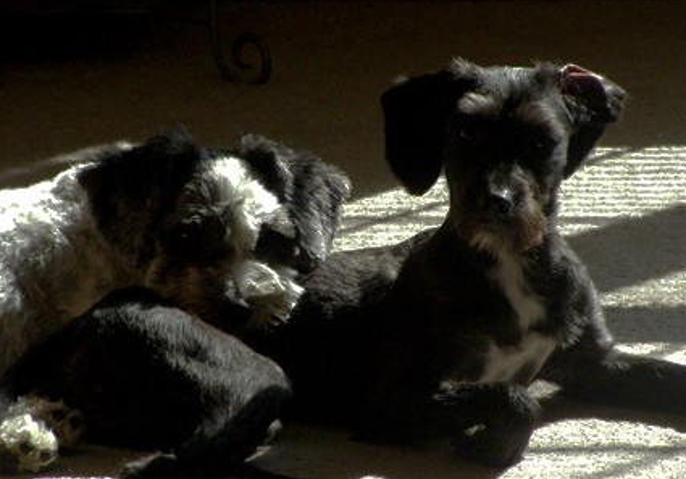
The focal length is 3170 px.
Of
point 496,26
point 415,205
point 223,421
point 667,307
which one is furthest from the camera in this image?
point 496,26

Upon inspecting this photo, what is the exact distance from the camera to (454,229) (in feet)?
18.4

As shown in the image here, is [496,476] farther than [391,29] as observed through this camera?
No

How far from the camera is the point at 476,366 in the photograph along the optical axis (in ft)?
18.5

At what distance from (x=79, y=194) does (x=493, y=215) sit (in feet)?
4.00

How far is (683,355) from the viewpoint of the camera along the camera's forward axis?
20.3ft

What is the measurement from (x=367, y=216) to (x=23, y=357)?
2261 mm

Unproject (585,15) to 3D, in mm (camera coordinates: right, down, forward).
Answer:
(889, -824, 11660)

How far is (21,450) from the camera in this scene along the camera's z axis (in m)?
5.35

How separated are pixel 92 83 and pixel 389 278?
169 inches

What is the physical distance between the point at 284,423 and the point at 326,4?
6.31 metres

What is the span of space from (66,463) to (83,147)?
343cm

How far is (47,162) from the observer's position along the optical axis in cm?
863

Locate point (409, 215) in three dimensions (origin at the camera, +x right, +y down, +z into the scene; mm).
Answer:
(163, -60, 7822)

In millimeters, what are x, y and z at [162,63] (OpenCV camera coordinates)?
(-607, -590, 10646)

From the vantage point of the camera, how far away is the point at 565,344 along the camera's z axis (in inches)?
227

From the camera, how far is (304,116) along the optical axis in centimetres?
940

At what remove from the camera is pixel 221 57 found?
10250 mm

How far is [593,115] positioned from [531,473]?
0.79 metres

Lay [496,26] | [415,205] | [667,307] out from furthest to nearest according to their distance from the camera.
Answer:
[496,26], [415,205], [667,307]

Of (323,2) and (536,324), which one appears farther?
(323,2)

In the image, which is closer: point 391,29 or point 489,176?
point 489,176

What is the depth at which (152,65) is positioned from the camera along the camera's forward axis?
10607mm
